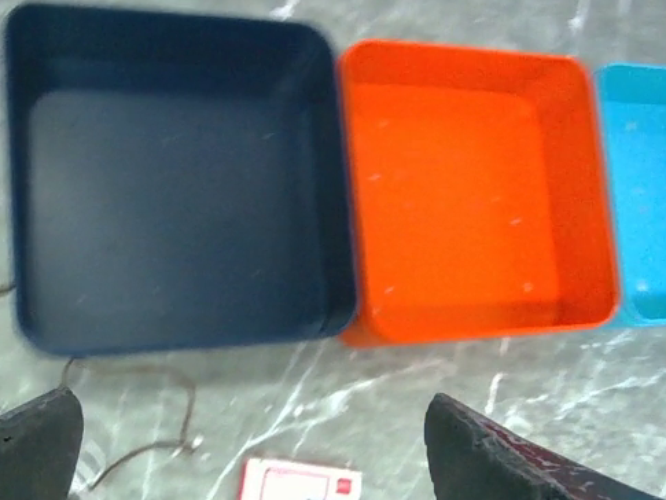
The gripper tips — how far from the small red-and-white box located at (301, 493)? No need to be exact.
23 centimeters
